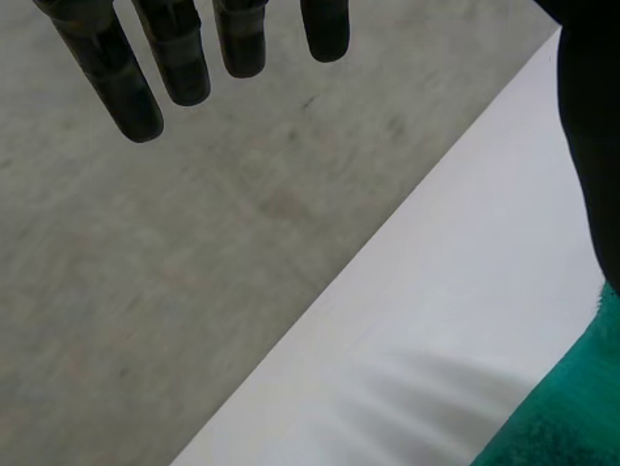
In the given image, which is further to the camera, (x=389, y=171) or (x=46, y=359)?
(x=389, y=171)

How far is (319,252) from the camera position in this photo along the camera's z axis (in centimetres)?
60.4

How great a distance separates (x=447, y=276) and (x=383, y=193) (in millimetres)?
261

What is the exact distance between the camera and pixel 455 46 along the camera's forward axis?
685 millimetres

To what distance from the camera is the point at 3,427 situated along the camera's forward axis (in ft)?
1.603

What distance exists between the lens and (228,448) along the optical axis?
0.450m

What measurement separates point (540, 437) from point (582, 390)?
0.027m

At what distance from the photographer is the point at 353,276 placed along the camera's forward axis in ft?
1.843

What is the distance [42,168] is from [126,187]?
0.077 metres

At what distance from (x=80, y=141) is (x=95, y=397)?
254 mm

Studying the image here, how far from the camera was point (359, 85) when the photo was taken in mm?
633

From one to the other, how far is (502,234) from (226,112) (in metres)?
0.337

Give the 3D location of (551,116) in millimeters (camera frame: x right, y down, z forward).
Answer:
(235, -114, 491)

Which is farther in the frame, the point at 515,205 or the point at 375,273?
the point at 375,273

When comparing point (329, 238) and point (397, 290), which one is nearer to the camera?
point (397, 290)

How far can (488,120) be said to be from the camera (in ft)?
2.117

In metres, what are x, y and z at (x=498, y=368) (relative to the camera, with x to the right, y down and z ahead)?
(0.100, 0.072, 0.264)

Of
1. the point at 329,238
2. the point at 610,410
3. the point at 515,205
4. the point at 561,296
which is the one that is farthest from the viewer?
the point at 329,238

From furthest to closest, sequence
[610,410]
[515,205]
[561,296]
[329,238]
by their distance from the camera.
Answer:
1. [329,238]
2. [515,205]
3. [561,296]
4. [610,410]

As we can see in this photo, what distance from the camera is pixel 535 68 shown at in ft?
2.176

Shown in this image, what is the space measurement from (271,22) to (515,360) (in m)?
0.481

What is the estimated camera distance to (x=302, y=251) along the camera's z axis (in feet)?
1.958

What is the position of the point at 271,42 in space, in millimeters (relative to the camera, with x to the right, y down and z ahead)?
(-42, -216, 598)
